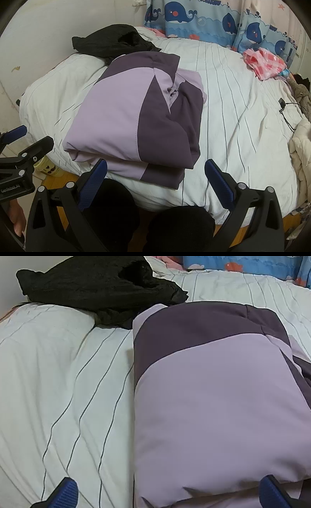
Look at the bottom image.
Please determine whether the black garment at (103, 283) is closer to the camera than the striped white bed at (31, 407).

no

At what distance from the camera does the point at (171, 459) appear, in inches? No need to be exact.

7 in

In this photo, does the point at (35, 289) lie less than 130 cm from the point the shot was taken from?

yes

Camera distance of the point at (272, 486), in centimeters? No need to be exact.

9 cm

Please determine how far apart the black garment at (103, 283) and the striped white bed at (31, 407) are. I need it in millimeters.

424 mm

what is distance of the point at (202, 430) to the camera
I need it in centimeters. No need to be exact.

20 cm

